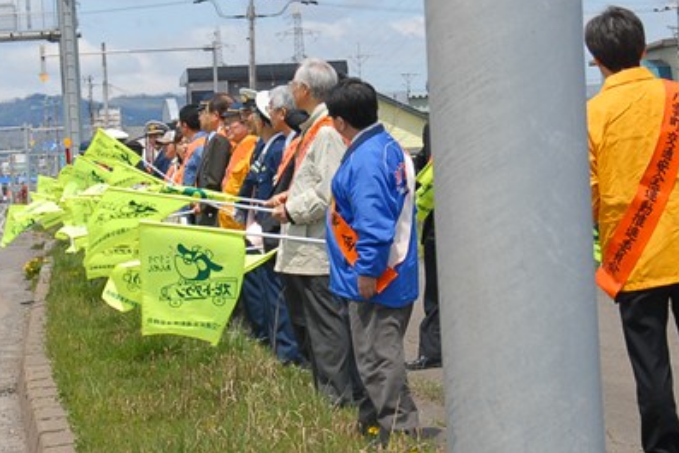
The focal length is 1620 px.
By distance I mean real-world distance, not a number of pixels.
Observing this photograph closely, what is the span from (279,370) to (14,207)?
7.09m

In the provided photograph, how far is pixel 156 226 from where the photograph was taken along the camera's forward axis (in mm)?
8710

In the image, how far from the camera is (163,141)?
19.4 m

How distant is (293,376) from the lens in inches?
356

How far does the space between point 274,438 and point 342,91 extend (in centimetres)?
170

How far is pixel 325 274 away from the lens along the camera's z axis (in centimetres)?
845

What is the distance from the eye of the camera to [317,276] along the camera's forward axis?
8.47 m

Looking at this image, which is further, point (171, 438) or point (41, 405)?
point (41, 405)

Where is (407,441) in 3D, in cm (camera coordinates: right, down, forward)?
(29, 93, 705)

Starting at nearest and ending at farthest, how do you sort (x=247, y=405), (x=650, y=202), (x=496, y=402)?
(x=496, y=402) → (x=650, y=202) → (x=247, y=405)

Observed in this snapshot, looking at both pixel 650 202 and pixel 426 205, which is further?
pixel 426 205

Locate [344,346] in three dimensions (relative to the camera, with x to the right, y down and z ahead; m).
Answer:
(0.03, 0.62, 8.46)

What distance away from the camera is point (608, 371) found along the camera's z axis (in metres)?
10.7

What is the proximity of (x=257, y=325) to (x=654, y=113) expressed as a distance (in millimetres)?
5863

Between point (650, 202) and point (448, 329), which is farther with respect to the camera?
point (650, 202)

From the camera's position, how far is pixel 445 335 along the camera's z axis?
10.7 feet

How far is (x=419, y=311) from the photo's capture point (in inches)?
593

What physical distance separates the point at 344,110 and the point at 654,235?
174 centimetres

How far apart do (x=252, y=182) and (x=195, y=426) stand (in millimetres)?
3691

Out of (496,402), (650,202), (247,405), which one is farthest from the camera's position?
(247,405)

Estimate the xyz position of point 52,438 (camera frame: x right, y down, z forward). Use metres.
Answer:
(-1.55, 1.14, 8.68)

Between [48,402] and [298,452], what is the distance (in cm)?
358

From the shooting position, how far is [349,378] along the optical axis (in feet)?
28.0
